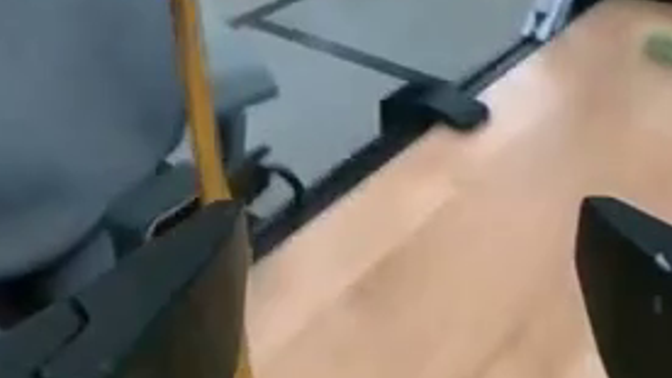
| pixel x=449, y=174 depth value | 16 in |
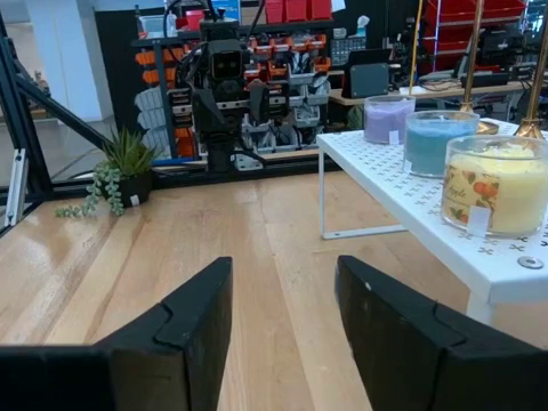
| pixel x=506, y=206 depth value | 8 in |
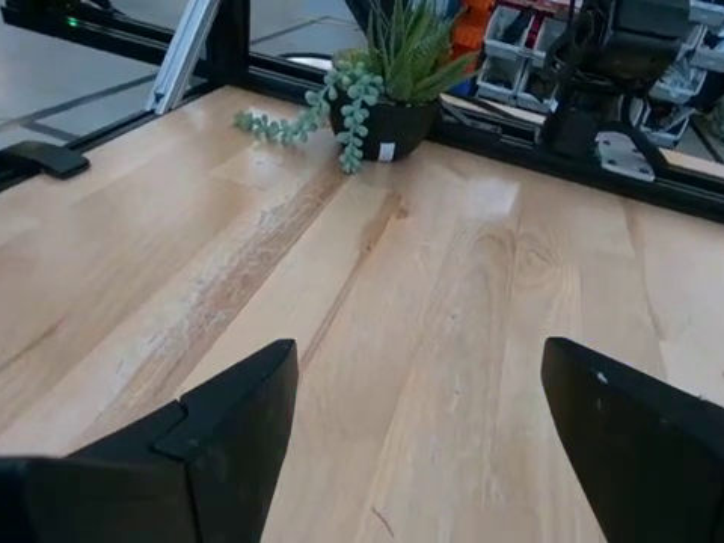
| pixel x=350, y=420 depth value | 9 in |
